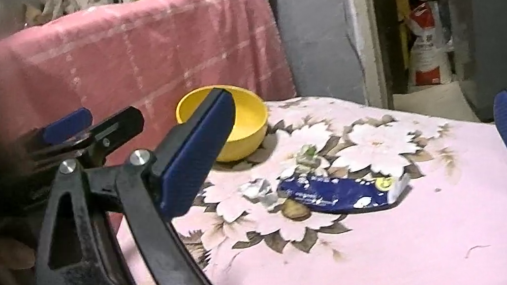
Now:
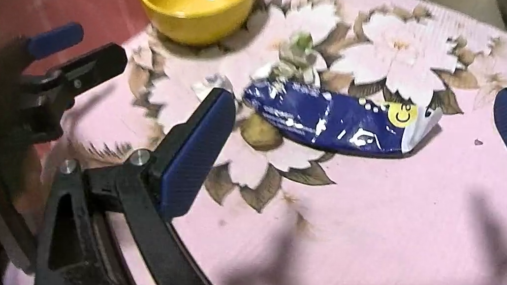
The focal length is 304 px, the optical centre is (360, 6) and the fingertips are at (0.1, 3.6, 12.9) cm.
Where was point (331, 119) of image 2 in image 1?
[340, 194]
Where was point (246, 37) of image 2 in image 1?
[266, 153]
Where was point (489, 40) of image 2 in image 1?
[438, 128]
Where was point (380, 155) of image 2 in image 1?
[376, 209]
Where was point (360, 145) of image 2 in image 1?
[362, 205]
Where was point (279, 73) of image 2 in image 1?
[300, 172]
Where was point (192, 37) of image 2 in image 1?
[225, 156]
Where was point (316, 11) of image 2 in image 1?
[313, 129]
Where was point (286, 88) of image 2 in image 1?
[308, 179]
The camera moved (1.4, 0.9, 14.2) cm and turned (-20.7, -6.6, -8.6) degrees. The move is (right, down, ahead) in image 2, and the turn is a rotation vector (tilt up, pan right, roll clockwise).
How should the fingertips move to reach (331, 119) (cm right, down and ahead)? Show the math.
In image 1: (340, 194)
Lens distortion: too large to triangulate
Depth by eye ≈ 20.8 cm
Right of the camera ≈ -2.1 cm
Down from the camera ≈ 8.2 cm
Offset = (right, down, depth) - fingertips = (-2.1, 8.2, 20.8) - (0.1, 3.6, 12.9) = (-2.2, 4.6, 7.9) cm
Would the fingertips close on that exact spot? no
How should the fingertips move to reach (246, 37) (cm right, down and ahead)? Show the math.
In image 1: (266, 153)
Lens distortion: too large to triangulate
Depth by eye ≈ 31.2 cm
Right of the camera ≈ -12.4 cm
Down from the camera ≈ 3.3 cm
Offset = (right, down, depth) - fingertips = (-12.4, 3.3, 31.2) - (0.1, 3.6, 12.9) = (-12.5, -0.3, 18.3) cm
Would the fingertips close on that exact spot? no
